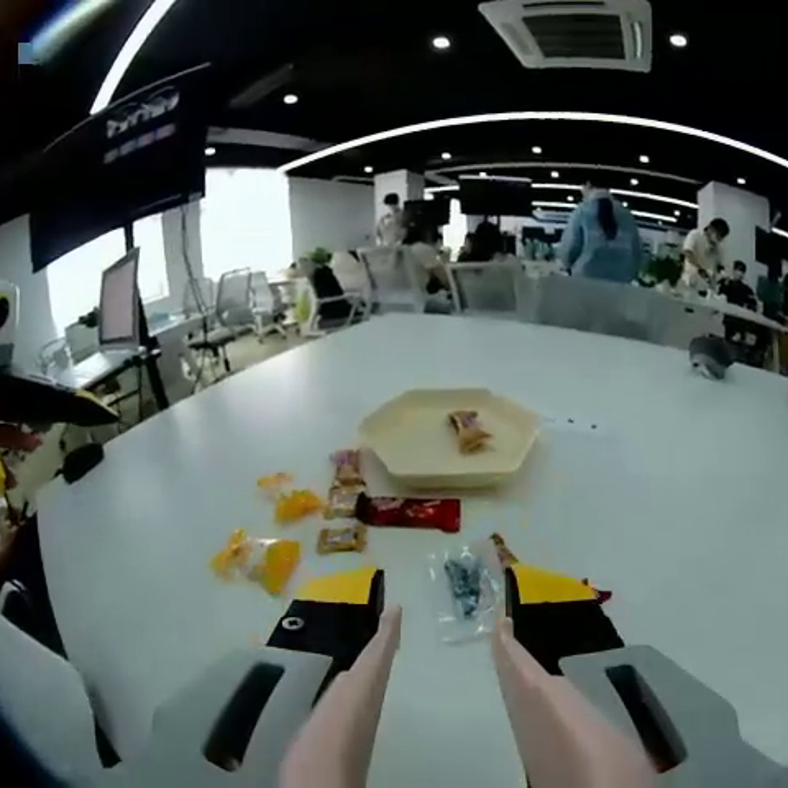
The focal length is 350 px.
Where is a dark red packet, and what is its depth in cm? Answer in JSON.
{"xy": [398, 513], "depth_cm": 29.9}
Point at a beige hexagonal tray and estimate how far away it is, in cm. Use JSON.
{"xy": [409, 434], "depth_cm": 43.6}
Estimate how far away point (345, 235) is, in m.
5.705
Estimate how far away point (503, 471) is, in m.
0.322
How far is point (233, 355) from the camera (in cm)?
347.3
